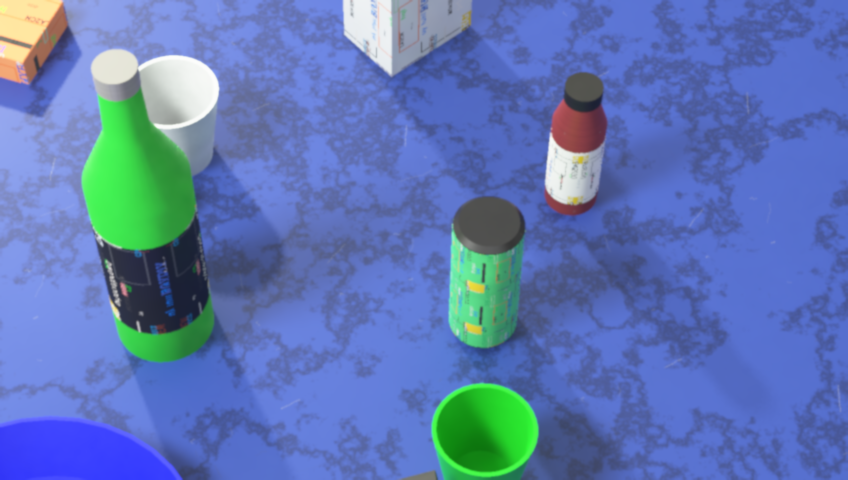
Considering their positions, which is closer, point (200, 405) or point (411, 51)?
point (200, 405)

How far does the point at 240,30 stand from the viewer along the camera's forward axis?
1.560 meters

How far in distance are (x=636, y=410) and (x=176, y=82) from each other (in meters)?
0.464

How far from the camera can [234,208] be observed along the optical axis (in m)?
1.444

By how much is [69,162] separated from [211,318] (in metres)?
0.210

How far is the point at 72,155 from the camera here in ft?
4.840

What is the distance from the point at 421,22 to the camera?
1.505m

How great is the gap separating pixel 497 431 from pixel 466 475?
76 mm

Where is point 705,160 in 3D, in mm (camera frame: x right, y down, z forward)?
(237, -67, 1479)

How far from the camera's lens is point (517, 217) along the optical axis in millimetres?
1275

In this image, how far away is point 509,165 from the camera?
4.834 ft

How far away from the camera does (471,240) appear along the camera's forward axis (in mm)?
1262

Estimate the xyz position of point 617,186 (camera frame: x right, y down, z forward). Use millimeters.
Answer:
(161, -45, 1462)

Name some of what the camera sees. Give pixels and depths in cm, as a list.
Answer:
- cup (180, 102): 146.8 cm
- bottle (576, 146): 137.1 cm

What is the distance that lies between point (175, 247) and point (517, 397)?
0.266 metres

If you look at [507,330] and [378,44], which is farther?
[378,44]

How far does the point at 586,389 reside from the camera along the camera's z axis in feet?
4.417
